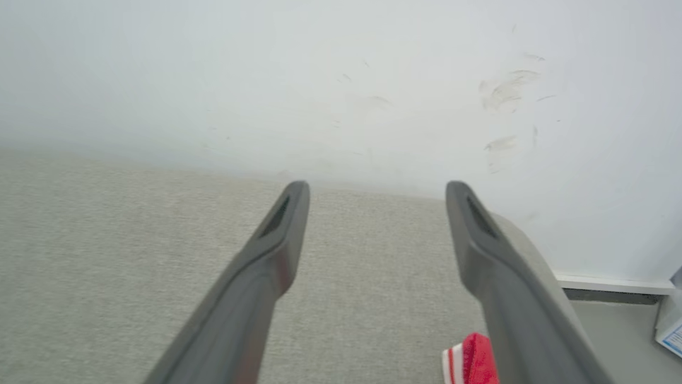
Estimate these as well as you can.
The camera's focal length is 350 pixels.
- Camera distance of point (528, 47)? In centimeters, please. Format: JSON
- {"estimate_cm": 44.8}
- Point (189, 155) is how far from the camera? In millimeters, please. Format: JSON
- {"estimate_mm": 597}
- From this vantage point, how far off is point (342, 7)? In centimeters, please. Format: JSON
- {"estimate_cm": 44.1}
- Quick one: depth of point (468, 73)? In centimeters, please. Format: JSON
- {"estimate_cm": 47.6}
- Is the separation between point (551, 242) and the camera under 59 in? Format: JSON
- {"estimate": true}
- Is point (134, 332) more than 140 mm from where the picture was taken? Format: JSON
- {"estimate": true}
